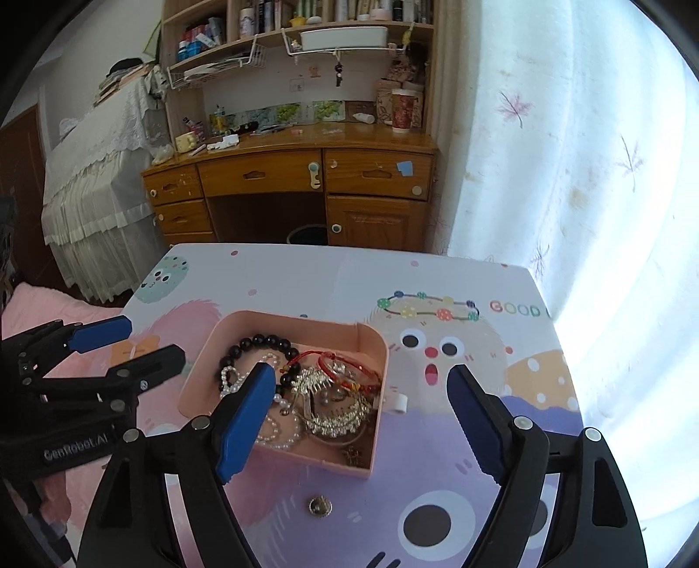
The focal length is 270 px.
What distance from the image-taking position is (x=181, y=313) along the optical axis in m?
0.32

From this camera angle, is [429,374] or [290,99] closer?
[429,374]

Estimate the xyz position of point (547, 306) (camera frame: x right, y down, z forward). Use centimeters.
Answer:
(27.8, 1.0, 33.1)

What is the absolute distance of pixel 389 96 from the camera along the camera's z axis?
876 millimetres

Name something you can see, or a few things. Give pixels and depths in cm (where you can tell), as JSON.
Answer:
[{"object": "wooden desk", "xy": [284, 175], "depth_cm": 79.3}, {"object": "table", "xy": [437, 271], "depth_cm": 37.9}, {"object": "red cord bracelet", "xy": [350, 363]}, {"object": "pink open box", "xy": [201, 372], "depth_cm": 22.2}, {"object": "small round gold trinket", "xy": [320, 507], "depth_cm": 17.0}, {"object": "white pearl strand", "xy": [227, 376]}]

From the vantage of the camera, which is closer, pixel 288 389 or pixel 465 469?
pixel 465 469

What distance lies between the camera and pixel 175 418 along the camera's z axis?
215mm

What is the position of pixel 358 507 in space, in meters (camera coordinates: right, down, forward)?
(-0.002, 0.171, 0.172)

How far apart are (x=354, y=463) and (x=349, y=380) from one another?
74 millimetres

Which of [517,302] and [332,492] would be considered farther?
[517,302]

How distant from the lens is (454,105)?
1.846 feet

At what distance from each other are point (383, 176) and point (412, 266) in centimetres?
50.9

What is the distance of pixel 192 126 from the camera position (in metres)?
0.93

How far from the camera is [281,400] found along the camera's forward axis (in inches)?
8.87

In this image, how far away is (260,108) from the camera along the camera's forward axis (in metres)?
1.04

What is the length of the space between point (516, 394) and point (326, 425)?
199 millimetres

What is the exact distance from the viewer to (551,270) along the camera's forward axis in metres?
0.32

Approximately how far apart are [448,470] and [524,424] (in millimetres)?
169
